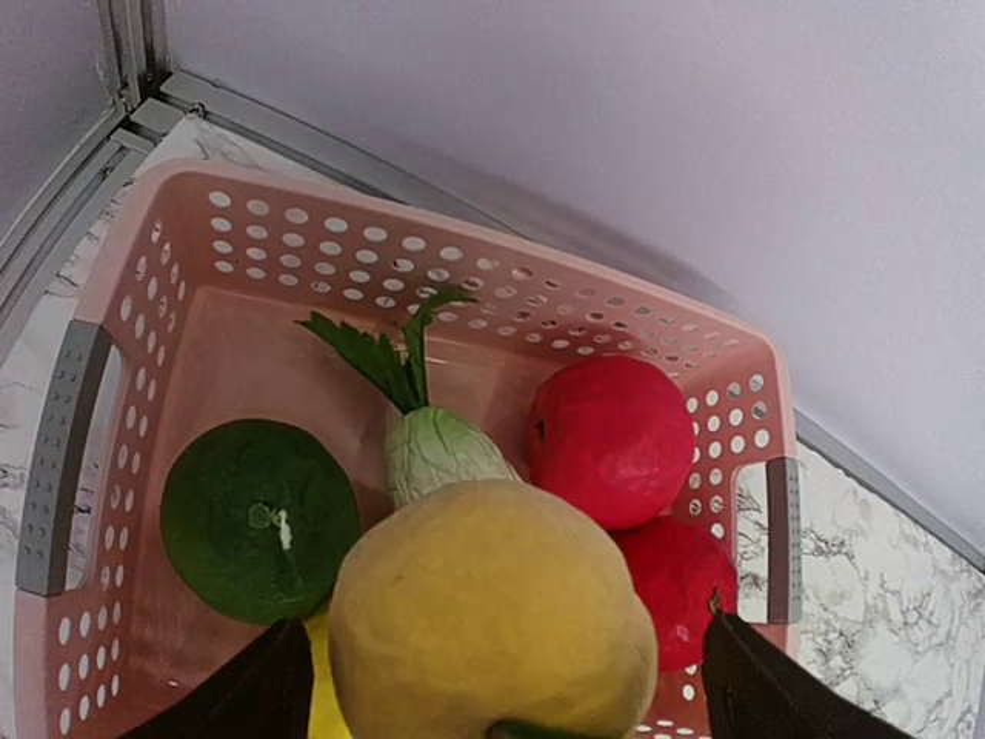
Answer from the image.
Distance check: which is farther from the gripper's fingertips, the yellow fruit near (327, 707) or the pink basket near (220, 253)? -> the pink basket
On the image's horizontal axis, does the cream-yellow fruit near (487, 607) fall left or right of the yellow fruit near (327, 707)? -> right
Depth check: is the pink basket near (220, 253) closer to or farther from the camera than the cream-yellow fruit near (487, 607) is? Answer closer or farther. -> farther
